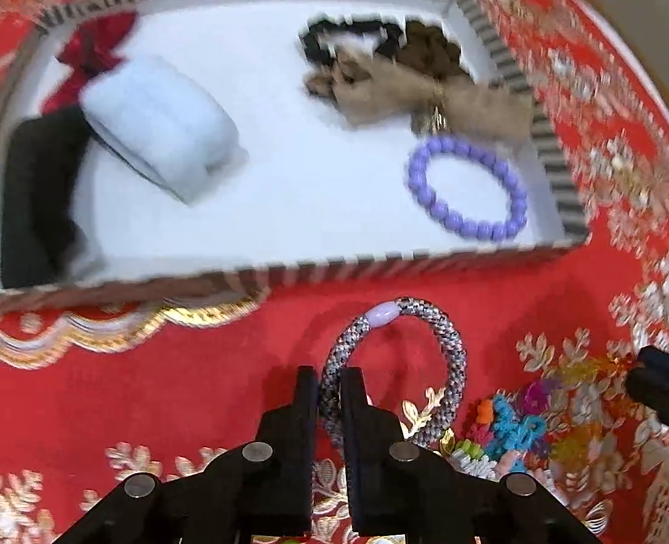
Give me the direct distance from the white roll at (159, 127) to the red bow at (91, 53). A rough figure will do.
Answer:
It comes to 0.12 metres.
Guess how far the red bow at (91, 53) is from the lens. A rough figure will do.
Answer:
The depth is 0.18 metres.
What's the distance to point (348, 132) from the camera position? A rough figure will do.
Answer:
About 0.19 metres from the camera.
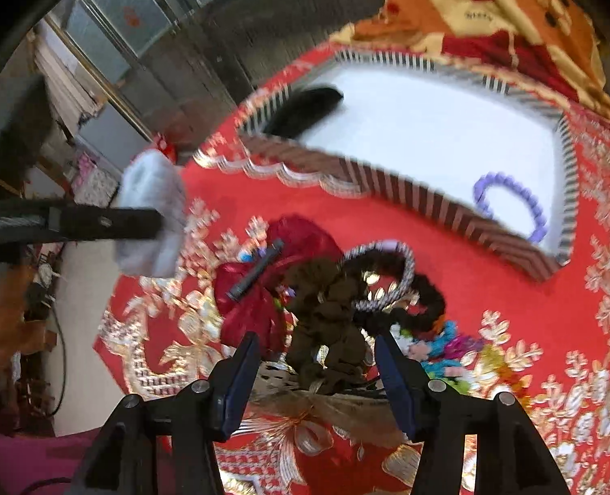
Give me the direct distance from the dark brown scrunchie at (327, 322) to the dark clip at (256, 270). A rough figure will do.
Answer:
It comes to 0.06 metres.
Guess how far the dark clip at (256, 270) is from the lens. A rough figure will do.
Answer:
The depth is 0.17 metres.
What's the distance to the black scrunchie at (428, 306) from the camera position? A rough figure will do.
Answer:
About 0.13 metres from the camera.
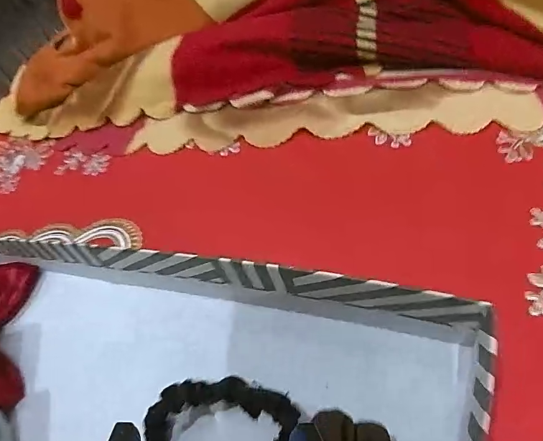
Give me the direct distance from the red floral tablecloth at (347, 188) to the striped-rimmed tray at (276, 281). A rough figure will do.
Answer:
It comes to 0.08 metres.
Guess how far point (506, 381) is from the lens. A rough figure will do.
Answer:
The depth is 0.16 metres.
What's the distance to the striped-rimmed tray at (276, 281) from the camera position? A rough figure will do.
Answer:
About 0.18 metres from the camera.
